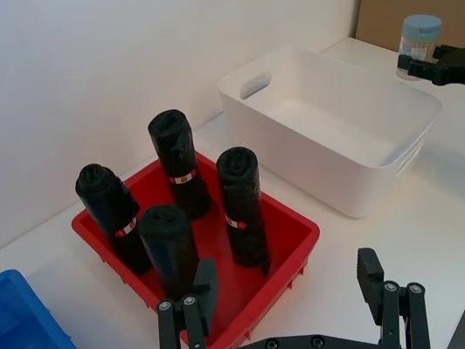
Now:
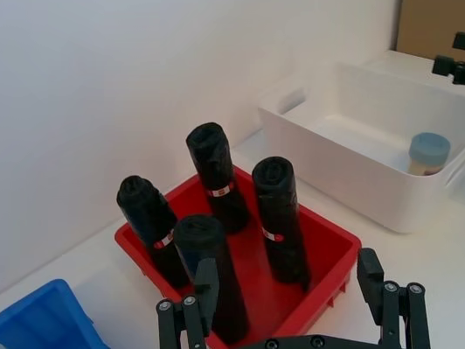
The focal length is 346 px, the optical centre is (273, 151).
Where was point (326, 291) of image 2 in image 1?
[287, 275]
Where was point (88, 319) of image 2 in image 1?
[45, 308]
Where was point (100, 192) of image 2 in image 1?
[53, 178]
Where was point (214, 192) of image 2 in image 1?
[176, 180]
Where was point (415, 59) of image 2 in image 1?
[372, 47]
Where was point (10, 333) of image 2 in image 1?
out of view
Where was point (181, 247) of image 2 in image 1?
[146, 238]
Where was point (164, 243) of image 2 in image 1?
[126, 231]
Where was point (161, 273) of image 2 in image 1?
[122, 260]
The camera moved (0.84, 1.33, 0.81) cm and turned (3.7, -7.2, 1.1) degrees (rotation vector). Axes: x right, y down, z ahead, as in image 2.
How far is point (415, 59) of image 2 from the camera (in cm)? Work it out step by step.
Match in image 1: (372, 47)
Lens distortion: small
Without the rotation = (372, 47) rotated by (-3.7, 7.2, -1.1) degrees = (417, 65)
Parallax in y = 65 − 59 = 6 px, too small to triangulate
Depth ≈ 83.5 cm
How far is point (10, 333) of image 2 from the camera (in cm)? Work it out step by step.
Match in image 1: out of view, so can't triangulate
Depth ≈ 34.5 cm
